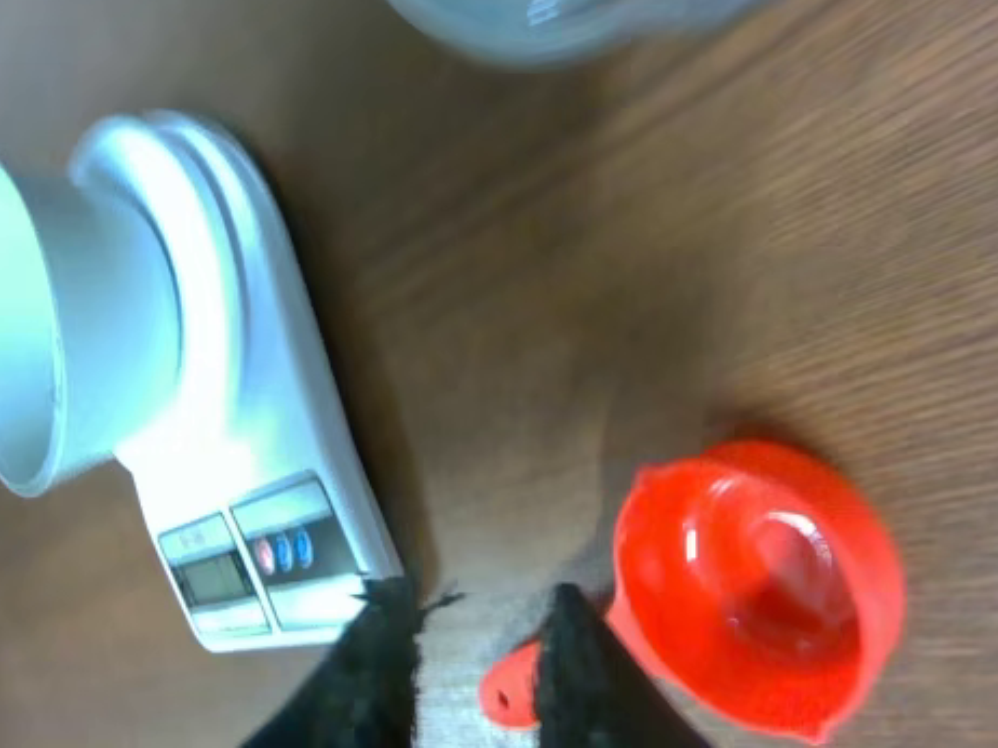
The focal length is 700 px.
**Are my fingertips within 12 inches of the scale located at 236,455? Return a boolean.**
True

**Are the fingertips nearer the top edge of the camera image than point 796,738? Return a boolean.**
True.

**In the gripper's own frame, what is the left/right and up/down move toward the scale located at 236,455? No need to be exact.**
The alignment correction needed for the scale located at 236,455 in gripper coordinates is 10 centimeters left and 8 centimeters down.

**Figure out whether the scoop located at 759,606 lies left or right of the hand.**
For the scoop located at 759,606, it's right.

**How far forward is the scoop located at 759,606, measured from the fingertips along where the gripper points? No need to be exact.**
Approx. 6 centimeters.

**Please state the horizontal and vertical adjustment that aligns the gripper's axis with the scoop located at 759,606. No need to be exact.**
Move the gripper 6 centimeters right and 5 centimeters down.

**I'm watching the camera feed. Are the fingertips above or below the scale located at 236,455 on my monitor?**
In the picture, the fingertips are below the scale located at 236,455.

